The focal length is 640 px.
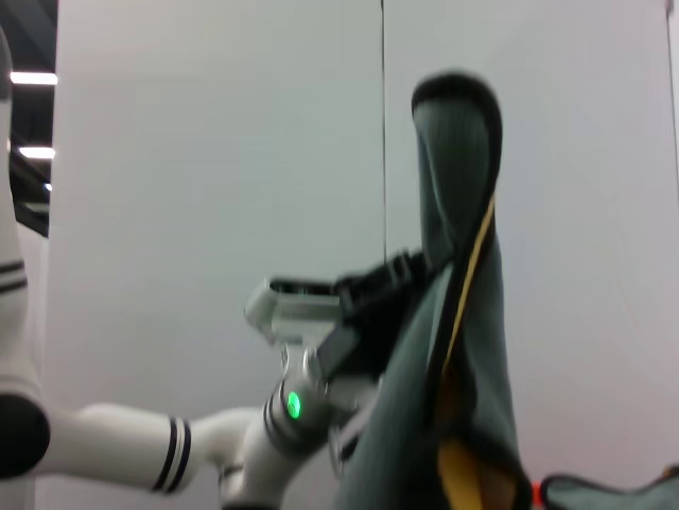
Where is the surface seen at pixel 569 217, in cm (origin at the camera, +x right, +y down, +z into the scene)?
(28.9, -5.2, 83.8)

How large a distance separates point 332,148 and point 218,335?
10.85 inches

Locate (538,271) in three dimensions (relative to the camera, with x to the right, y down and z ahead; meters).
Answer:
(0.245, 0.018, 0.823)

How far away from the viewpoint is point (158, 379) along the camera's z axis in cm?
76.4

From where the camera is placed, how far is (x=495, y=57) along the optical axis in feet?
2.835

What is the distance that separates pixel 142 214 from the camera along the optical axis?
0.791m

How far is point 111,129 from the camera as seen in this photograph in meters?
0.805

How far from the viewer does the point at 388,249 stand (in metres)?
0.809

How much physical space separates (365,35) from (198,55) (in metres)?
0.218

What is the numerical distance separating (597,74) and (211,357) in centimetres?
62.8

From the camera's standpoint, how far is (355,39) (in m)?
0.851

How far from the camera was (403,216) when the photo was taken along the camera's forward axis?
32.23 inches

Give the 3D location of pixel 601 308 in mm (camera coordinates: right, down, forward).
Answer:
(323, 65, 822)

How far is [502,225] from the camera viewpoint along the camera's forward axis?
826 millimetres

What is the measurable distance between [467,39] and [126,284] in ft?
1.776

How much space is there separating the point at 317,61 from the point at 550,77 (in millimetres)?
311

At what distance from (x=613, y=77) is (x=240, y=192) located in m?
0.524

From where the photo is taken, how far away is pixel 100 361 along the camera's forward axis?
2.496 ft
